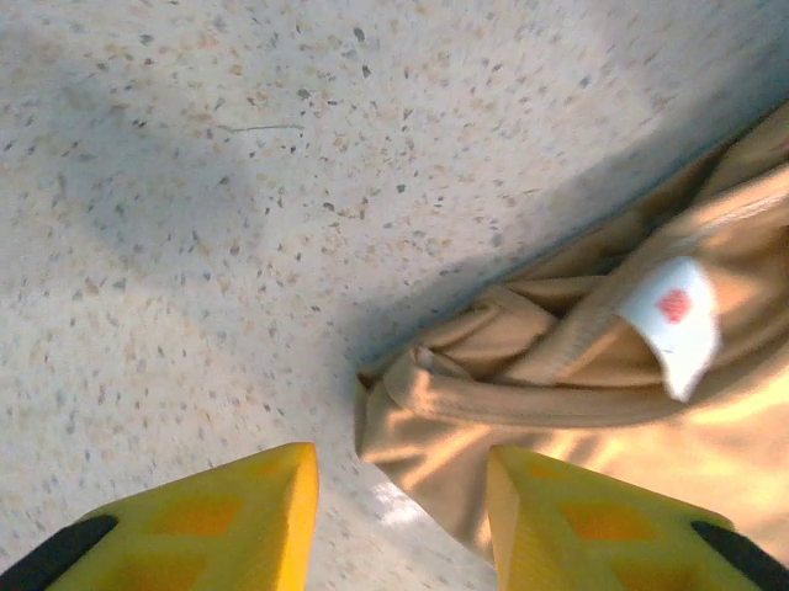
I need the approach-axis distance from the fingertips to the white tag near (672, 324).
5.1 centimeters forward.

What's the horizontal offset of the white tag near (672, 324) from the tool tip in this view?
Roughly 7.7 centimeters to the right.

